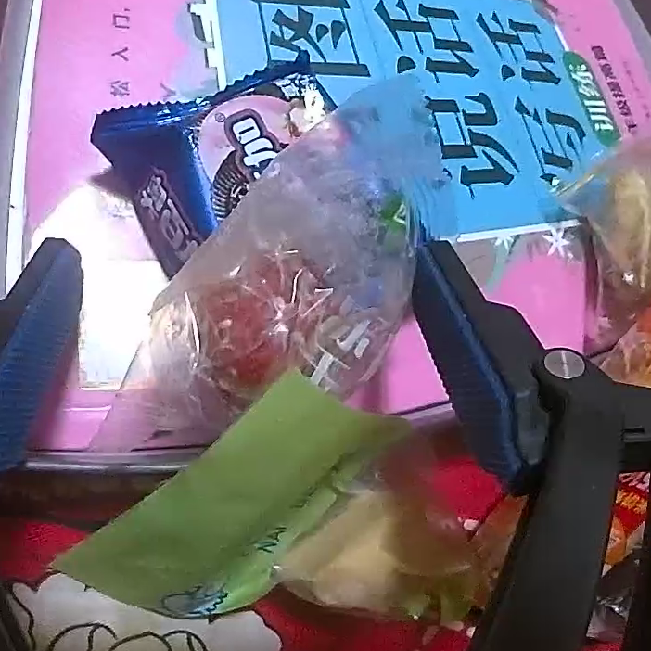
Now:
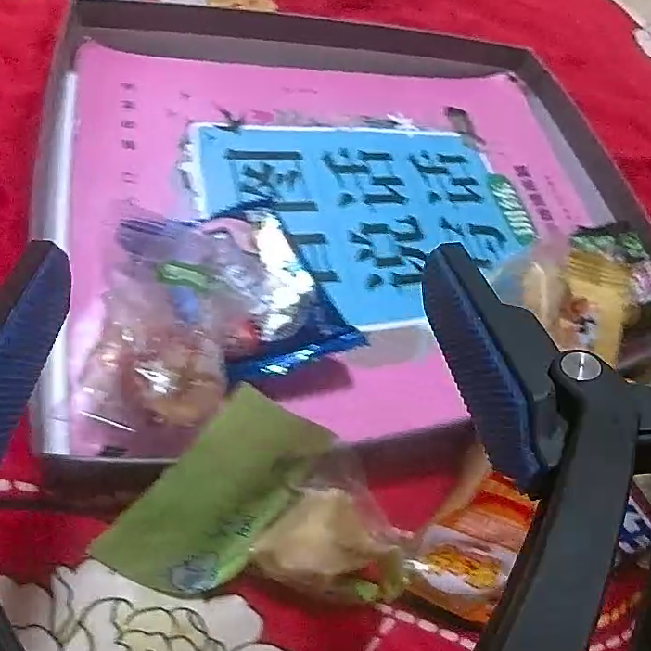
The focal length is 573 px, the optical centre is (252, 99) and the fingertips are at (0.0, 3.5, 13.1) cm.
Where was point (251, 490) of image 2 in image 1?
[287, 497]
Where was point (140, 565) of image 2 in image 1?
[125, 590]
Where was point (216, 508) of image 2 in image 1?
[236, 524]
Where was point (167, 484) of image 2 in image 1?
[166, 498]
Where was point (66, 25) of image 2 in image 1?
out of view
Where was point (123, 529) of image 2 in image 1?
[104, 546]
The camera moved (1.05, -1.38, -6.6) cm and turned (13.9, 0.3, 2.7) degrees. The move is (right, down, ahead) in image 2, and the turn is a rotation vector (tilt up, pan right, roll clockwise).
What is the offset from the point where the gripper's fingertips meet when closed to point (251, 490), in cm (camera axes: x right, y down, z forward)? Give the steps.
Same point in image 1: (287, 497)
Lens distortion: significant, but it mostly cancels in the depth
Corrected for the turn = (287, 497) rotated by (-13.9, -0.3, -2.7) degrees = (319, 748)
Shift in y = 748 - 490 = 258 px
Pixels from centre = 748 - 99 = 649 px
Depth = (focal length * move down - pixels from centre * move ahead) / shift = (573 * (-1.38) - 649 * (-6.6)) / 258 = (-790.74 - (-4283.4)) / 258 = 3492.66 / 258 = 13.5 cm
Right of the camera ≈ 0.0 cm
Down from the camera ≈ 11.1 cm
From the fingertips = (right, down, depth) - fingertips = (0.0, 11.1, 13.5) - (0.0, 3.5, 13.1) = (0.0, 7.6, 0.4) cm
Between the fingers? no
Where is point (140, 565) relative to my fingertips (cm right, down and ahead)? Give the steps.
Same point in image 1: (125, 590)
Lens distortion: significant, but it mostly cancels in the depth
Corrected for the turn = (125, 590) rotated by (-13.9, -0.3, -2.7) degrees = (116, 911)
Shift in y = 911 - 565 = 346 px
Pixels from centre = 911 - 99 = 812 px
Depth = (focal length * move down - pixels from centre * move ahead) / shift = (573 * (-1.38) - 812 * (-6.6)) / 346 = (-790.74 - (-5359.2)) / 346 = 4568.46 / 346 = 13.2 cm
Right of the camera ≈ -3.5 cm
Down from the camera ≈ 14.5 cm
From the fingertips = (right, down, depth) - fingertips = (-3.5, 14.5, 13.2) - (0.0, 3.5, 13.1) = (-3.5, 11.0, 0.1) cm
Between the fingers? no
